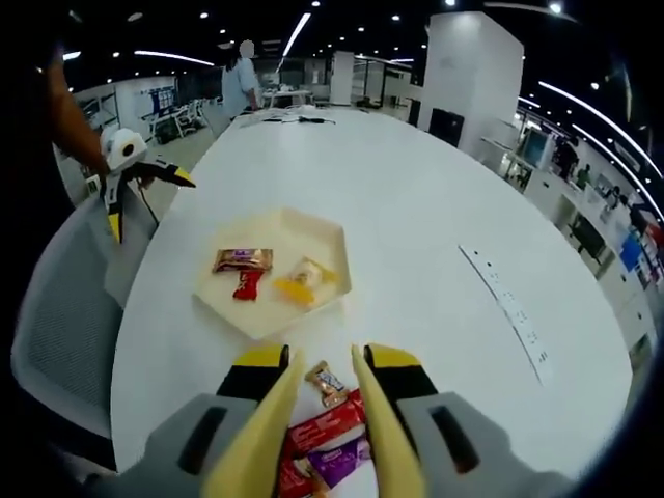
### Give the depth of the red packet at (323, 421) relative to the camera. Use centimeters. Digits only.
15.3

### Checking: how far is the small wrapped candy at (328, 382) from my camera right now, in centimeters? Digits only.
19.0

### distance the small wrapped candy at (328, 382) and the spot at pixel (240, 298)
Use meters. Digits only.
0.146

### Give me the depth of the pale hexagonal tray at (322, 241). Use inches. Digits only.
13.2

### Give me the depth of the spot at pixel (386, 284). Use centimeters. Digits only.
28.8

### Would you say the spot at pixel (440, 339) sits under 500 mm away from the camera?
Yes.

